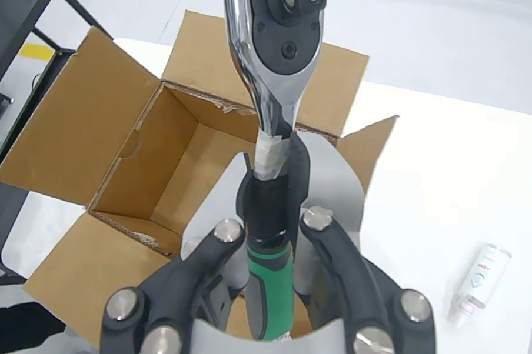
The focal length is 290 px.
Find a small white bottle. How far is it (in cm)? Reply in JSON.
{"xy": [478, 280], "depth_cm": 40.5}
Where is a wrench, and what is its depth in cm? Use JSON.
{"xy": [272, 25], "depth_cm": 9.7}
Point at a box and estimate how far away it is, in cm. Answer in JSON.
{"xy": [149, 149], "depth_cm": 46.8}
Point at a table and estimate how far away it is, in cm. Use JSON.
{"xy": [472, 173], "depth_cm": 48.8}
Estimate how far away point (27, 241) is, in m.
0.558
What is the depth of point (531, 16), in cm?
129.3
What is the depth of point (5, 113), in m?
1.475
